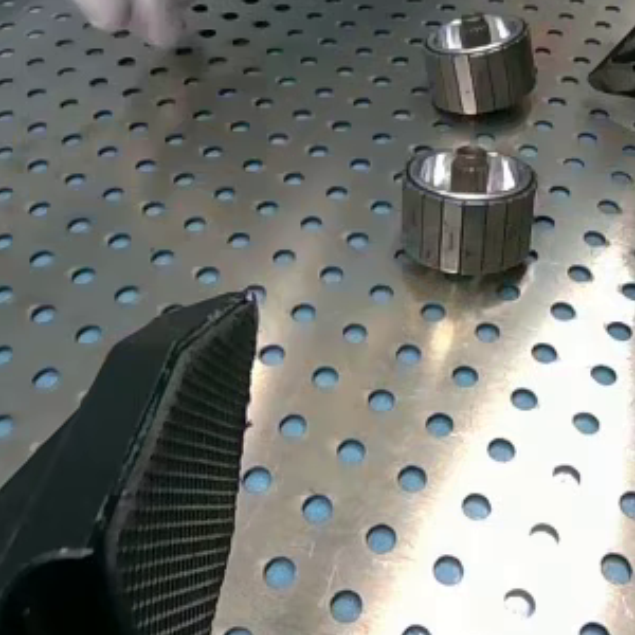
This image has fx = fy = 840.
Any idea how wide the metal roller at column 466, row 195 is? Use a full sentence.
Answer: A gripper closing on the metal roller at column 466, row 195 needs an opening of about 3.5 cm.
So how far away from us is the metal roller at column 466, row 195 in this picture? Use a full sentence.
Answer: The distance between the lens and the metal roller at column 466, row 195 is 22.2 cm.
